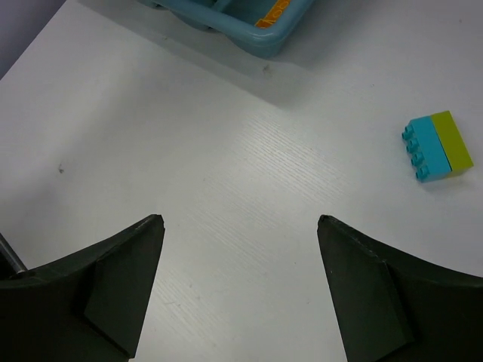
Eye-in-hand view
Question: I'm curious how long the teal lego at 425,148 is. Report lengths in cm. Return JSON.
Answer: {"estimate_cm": 6.6}

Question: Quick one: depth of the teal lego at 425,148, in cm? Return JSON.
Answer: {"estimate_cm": 29.9}

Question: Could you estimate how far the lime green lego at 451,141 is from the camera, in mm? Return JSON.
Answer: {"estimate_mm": 294}

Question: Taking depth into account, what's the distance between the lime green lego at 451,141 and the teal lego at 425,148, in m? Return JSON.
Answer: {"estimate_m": 0.025}

